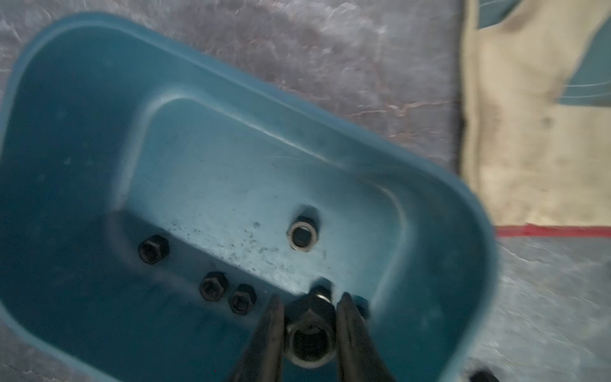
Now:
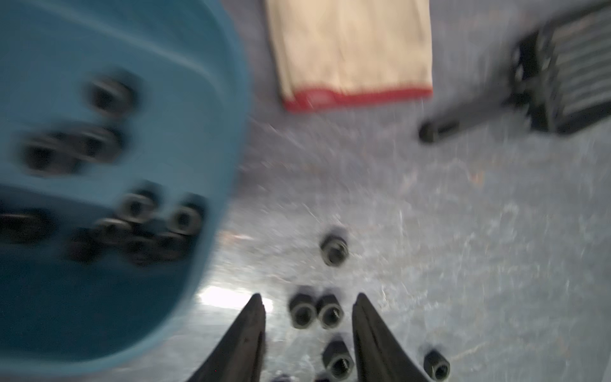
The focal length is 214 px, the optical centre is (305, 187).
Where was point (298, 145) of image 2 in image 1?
hidden
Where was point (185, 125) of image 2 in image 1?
[368, 239]
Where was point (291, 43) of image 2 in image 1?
[491, 179]
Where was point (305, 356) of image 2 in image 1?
out of view
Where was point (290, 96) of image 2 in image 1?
hidden
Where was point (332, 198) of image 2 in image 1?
[493, 325]
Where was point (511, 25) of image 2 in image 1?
out of view
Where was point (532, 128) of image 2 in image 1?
out of view
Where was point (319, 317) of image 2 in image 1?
out of view
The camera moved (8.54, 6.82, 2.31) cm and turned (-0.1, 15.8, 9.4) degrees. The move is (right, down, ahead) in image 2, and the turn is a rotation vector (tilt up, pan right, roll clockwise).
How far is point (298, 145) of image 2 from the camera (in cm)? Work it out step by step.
Match in image 1: hidden, so can't triangulate
Depth ~ 16.3 cm
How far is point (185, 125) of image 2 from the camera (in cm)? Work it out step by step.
Match in image 1: (368, 239)
Lens distortion: small
With the camera's turn undone = (368, 239) rotated by (0.1, -15.8, -9.4) degrees = (315, 230)
Disparity in x = 315 - 185 = 130 px
Pixels from centre = 315 - 305 = 10 px
Depth = (focal length * move right - pixels from centre * move ahead) / disparity = (214 * 8.54 - 10 * 2.31) / 130 = (1827.56 - 23.1) / 130 = 1804.46 / 130 = 13.9 cm
